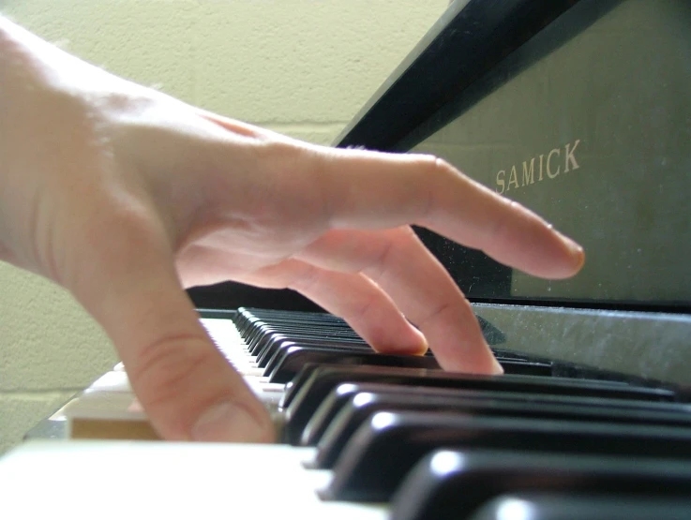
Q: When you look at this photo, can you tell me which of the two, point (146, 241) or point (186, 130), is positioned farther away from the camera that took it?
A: point (186, 130)
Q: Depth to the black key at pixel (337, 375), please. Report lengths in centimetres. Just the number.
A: 26.1
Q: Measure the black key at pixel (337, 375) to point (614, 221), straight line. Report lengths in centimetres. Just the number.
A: 9.9
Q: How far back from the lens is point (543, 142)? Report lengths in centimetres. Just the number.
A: 35.7
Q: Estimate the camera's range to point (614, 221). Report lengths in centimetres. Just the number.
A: 30.8
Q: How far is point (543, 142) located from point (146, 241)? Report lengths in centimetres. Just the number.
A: 16.2
